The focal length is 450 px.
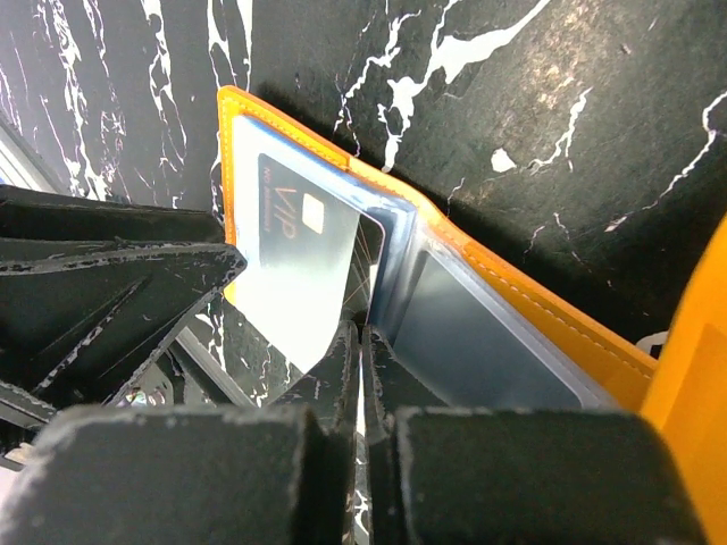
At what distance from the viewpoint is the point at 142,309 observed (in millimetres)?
157

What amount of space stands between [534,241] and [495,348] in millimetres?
29

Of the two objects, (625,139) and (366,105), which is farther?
(366,105)

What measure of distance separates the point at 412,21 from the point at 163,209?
12.6 centimetres

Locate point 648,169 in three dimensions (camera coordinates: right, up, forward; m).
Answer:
(0.054, 0.021, 0.085)

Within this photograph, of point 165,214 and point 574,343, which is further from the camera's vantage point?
point 165,214

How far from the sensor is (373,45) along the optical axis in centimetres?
11.4

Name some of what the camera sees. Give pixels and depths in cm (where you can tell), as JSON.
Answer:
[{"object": "VIP credit card", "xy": [298, 256], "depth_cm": 15.8}, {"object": "small orange tray", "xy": [695, 386]}, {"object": "open card holder", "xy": [511, 284], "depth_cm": 10.7}]

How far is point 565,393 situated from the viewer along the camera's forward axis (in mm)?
105

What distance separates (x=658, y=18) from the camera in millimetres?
76

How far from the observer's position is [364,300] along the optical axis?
14.2 centimetres

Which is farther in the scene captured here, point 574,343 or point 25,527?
point 574,343

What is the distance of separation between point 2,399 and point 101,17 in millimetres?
168

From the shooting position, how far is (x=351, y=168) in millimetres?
129

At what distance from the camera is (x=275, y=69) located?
14.0 centimetres

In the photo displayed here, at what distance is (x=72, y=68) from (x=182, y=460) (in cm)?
28.3

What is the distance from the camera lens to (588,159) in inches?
3.60

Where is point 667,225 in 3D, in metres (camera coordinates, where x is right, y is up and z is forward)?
(0.059, 0.010, 0.087)
